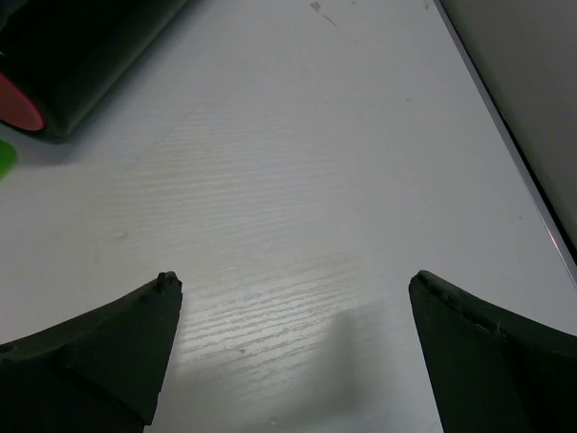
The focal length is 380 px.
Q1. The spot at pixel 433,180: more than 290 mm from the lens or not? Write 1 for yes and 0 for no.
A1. 0

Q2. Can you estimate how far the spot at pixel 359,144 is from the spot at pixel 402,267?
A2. Straight line: 7.7 cm.

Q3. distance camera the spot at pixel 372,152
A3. Somewhere near 22.4 cm.

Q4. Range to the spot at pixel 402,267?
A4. About 19.9 cm.

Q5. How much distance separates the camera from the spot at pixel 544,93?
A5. It's roughly 30.2 cm from the lens.

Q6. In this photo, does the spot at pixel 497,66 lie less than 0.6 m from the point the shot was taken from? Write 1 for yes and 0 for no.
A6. 1

